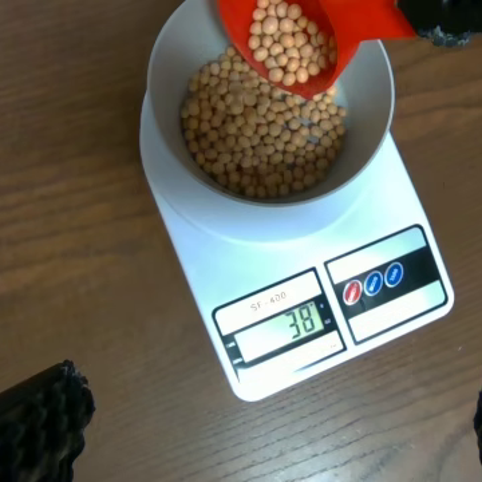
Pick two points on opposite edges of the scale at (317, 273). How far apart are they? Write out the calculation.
Real span ~ 15.0 cm
Edge pixels: (178, 258), (403, 168)
Span in the image = sqrt((403 - 178)**2 + (258 - 168)**2) = 242 px
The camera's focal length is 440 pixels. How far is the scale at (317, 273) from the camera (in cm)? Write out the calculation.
Distance from the camera = focal length * real span / span in the image = 440 * 15.0 / 242 = 27.3 cm
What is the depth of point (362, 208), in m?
0.270
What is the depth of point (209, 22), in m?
0.224
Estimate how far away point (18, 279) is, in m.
0.266
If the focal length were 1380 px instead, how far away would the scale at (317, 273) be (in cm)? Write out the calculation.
Distance from the camera = focal length * real span / span in the image = 1380 * 15.0 / 242 = 85.5 cm
